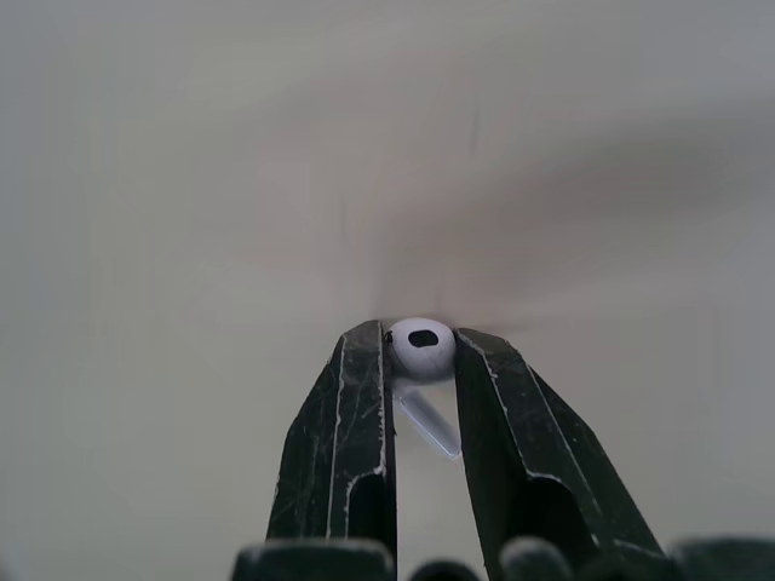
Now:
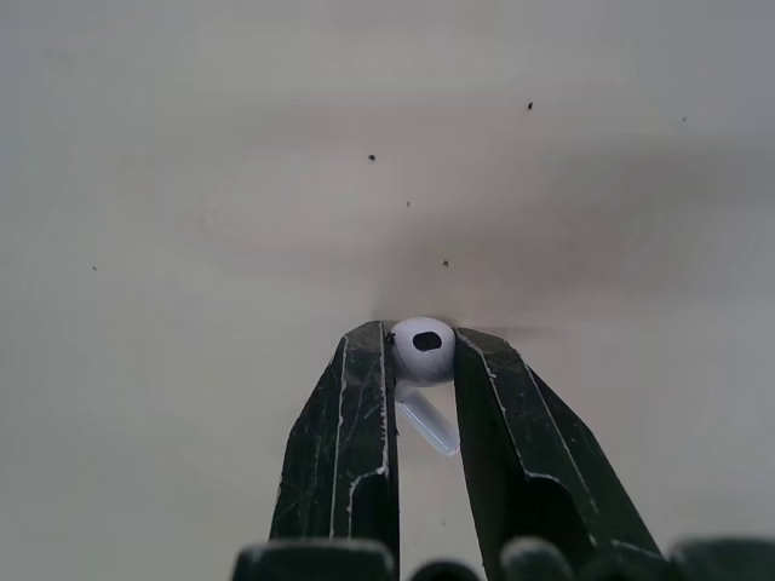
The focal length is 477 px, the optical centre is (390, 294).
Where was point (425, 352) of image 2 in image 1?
moved
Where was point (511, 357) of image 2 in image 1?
on the gripper
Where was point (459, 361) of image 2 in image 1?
on the gripper
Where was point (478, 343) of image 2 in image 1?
on the gripper
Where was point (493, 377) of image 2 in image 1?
on the gripper
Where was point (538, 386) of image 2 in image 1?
on the gripper
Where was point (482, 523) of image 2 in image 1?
on the gripper
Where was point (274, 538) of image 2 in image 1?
on the gripper
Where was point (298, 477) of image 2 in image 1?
on the gripper
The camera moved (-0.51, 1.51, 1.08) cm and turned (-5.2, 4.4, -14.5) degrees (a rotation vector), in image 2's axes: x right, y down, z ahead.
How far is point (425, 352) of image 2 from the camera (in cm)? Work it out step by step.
In image 1: it moved, so can't triangulate
Estimated depth: about 9.4 cm
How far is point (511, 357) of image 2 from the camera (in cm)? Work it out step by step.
In image 1: it moves with the camera, so can't triangulate
Estimated depth: about 8.0 cm
